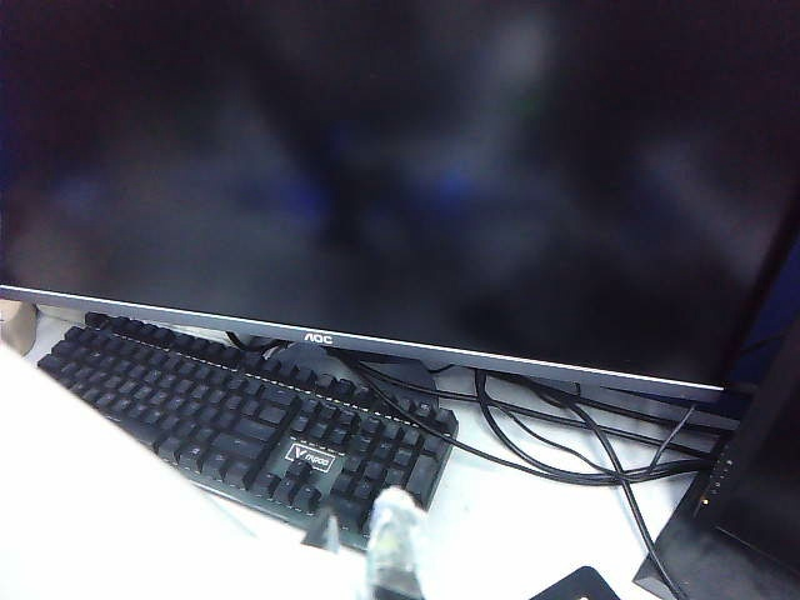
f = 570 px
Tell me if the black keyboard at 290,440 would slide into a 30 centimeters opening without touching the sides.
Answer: yep
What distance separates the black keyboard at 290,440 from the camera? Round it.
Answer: 51 centimeters
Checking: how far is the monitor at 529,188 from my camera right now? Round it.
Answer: 36 centimeters
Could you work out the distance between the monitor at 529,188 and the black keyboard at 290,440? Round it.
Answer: 31 centimeters
